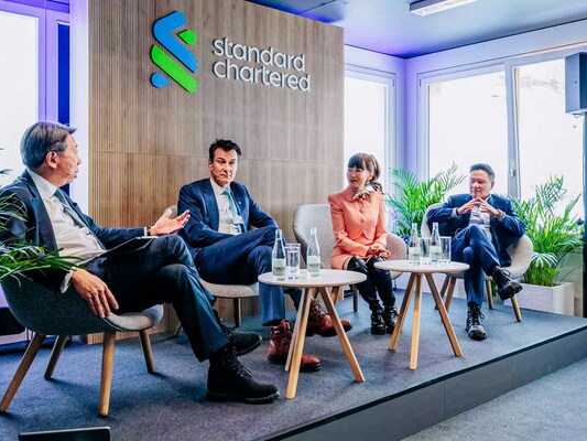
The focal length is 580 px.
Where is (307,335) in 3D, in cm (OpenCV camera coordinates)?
(9, 73, 372)

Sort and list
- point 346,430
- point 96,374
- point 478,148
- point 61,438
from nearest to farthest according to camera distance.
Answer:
point 61,438 < point 346,430 < point 96,374 < point 478,148

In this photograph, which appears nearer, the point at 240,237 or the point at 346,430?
the point at 346,430

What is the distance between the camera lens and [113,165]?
3854 mm

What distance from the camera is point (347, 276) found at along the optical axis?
2942 millimetres

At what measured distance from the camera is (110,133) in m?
3.83

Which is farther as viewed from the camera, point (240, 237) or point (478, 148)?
point (478, 148)

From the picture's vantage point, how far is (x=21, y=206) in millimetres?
2403

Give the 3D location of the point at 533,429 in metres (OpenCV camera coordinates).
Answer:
(1.14, 0.99, 2.78)

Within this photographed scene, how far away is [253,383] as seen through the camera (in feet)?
8.49

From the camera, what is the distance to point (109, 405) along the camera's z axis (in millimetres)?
2603

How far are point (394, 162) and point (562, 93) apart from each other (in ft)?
6.12

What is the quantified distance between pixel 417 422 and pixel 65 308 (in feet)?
5.51

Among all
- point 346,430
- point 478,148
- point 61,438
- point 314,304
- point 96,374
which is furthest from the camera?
point 478,148

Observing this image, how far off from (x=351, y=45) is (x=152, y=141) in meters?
2.91

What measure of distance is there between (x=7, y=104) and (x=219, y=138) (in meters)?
1.49

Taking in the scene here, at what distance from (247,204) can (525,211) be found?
8.51 feet

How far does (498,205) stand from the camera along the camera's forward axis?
449 cm

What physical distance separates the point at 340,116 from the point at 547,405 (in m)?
3.04

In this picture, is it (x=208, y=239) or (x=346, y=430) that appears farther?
(x=208, y=239)

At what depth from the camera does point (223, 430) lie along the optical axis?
2301mm

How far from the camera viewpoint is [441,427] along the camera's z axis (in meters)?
2.83

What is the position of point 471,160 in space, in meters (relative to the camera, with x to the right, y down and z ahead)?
(1.90, -0.64, 6.23)
